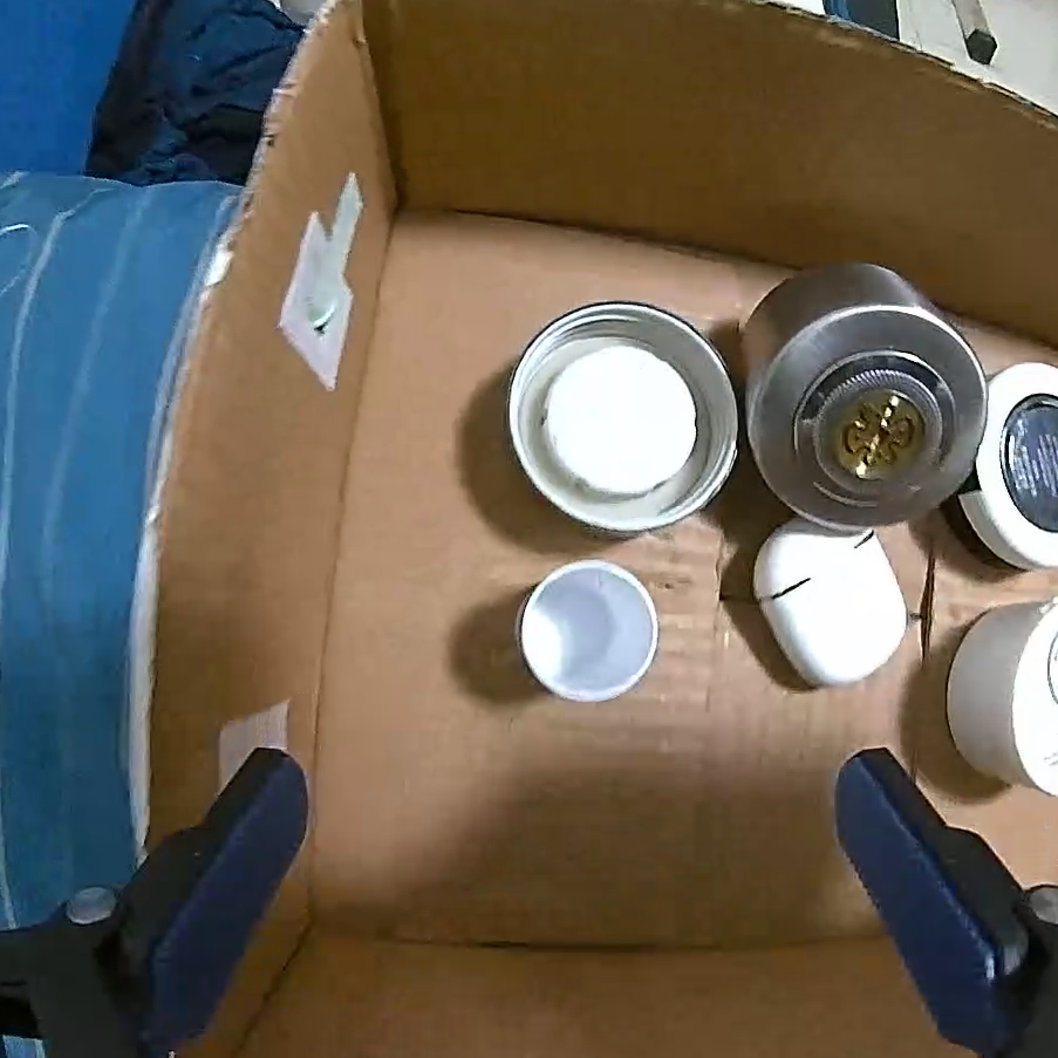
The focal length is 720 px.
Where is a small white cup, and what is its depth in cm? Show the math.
Location: (589, 630)
Edge pixels: (517, 631), (659, 631)
Size in the image = 659 - 517 = 142 px
Actual size ≈ 3.5 cm
Distance from the camera = focal length · actual size / size in the image = 720 · 3.5 / 142 = 17.7 cm
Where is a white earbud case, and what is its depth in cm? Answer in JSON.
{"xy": [830, 603], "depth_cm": 20.5}
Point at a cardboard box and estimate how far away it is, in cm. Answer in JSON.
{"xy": [564, 1023], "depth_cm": 15.9}
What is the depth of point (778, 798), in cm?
21.8
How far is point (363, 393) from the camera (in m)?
0.21
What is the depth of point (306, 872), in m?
0.19
